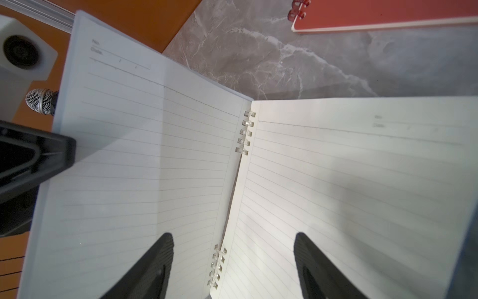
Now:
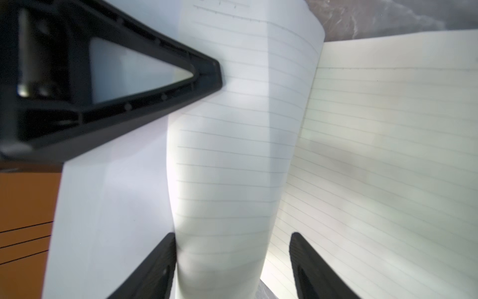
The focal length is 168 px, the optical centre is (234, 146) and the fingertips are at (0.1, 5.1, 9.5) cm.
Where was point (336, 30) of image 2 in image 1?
[287, 86]
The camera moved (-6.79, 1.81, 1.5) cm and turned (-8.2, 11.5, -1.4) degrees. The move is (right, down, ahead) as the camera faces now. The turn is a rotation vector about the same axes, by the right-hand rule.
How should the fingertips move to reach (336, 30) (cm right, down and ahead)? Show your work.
Same point in image 1: (287, 86)
Lens distortion: small
Without the rotation = (287, 86) rotated by (8.2, -11.5, 1.4) degrees = (256, 62)
Shift in x = 256 − 336 = -80 px
Pixels from centre = 256 − 234 = 22 px
Depth = (focal length × move right − pixels from centre × move ahead) ÷ shift = (168 × (-6.79) − 22 × 1.5) ÷ (-80) = (-1140.72 − 33) ÷ (-80) = -1173.72 ÷ (-80) = 14.7 cm
Right of the camera ≈ 9.0 cm
Down from the camera ≈ -9.5 cm
From the fingertips = (right, down, depth) − fingertips = (9.0, -9.5, 14.7) − (0.1, 5.1, 9.5) = (8.9, -14.6, 5.2) cm
Is that point where the fingertips would close? no
